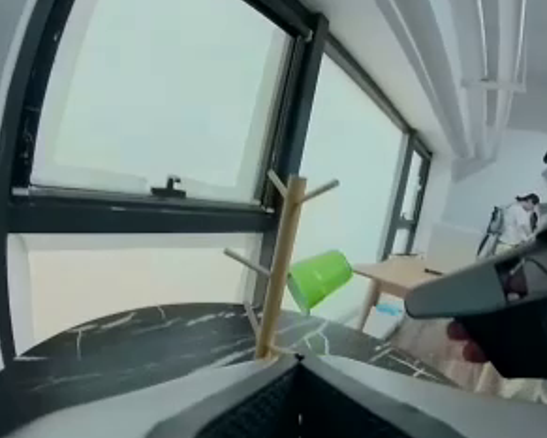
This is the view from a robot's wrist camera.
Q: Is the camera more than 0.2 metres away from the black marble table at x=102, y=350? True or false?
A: True.
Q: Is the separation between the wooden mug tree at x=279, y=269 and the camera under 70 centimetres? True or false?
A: True.
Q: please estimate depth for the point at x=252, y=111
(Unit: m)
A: Looks like 1.060 metres.
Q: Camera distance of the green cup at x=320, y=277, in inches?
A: About 13.5 inches.
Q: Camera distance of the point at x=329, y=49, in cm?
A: Somewhere near 125.5 centimetres.
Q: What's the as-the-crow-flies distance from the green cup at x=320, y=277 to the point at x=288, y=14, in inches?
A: Around 40.9 inches.
